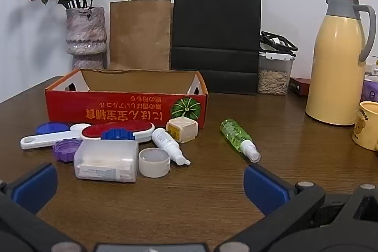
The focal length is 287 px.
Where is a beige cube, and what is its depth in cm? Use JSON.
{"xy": [182, 129], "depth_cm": 49.4}
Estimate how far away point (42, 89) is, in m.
0.823
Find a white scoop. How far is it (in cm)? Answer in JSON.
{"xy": [51, 138], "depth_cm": 46.4}
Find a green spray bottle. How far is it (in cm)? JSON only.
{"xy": [239, 140], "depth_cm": 46.0}
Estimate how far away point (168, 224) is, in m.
0.300
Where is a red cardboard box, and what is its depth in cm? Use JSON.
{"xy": [126, 111], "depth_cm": 56.3}
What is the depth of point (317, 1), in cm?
79.4
